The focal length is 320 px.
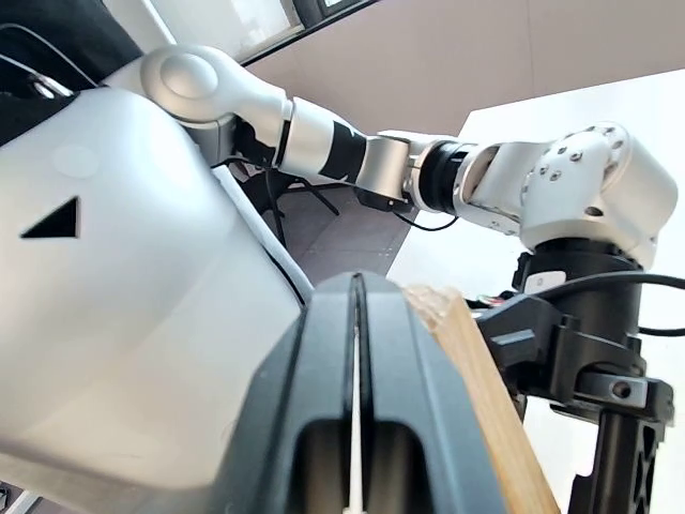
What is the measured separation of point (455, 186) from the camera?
0.265 m

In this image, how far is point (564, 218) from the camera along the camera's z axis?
0.159 m

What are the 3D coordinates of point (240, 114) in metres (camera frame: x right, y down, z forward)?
(-0.090, -0.130, 0.268)

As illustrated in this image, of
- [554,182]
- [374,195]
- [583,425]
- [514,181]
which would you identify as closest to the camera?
[554,182]

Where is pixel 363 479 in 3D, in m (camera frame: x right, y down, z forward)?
(0.003, 0.039, 0.061)

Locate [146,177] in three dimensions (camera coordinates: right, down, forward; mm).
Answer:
(-122, -57, 196)

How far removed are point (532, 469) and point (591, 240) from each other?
0.108 metres

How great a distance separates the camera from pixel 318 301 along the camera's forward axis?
3.10 inches

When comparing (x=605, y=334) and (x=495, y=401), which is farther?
(x=605, y=334)

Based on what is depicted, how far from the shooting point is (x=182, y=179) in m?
0.216

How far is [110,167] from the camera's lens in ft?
0.602

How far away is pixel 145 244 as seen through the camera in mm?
188

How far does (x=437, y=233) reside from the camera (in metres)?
0.489

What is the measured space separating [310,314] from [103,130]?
199 millimetres

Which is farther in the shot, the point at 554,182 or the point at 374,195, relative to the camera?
the point at 374,195

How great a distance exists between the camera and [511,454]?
11.1 centimetres

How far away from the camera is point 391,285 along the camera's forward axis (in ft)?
0.276

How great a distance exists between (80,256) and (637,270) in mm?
273

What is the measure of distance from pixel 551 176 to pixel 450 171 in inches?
4.40

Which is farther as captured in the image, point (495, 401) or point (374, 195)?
point (374, 195)

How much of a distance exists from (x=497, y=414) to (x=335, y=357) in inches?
2.95

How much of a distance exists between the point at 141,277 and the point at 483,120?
70.9 centimetres

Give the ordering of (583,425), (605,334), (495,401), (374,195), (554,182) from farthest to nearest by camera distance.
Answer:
(374,195) → (583,425) → (554,182) → (605,334) → (495,401)
